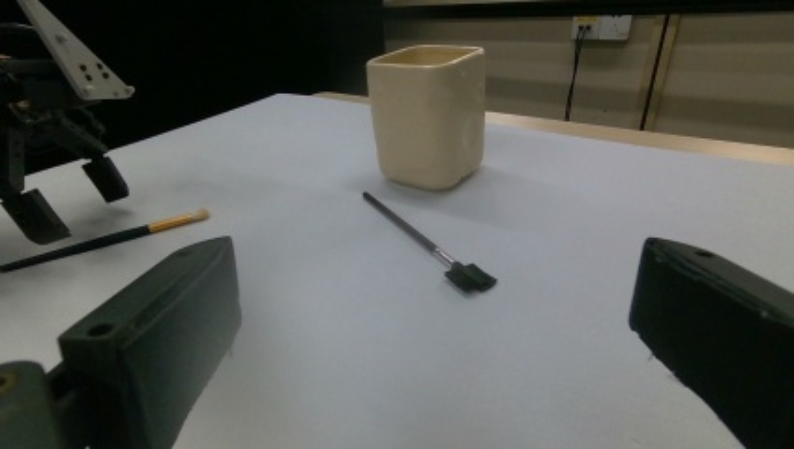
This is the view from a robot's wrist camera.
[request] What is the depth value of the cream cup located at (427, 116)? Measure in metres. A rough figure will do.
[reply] Roughly 0.32 m from the viewpoint.
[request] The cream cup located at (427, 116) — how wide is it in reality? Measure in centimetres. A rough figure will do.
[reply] That'd be about 10 cm.
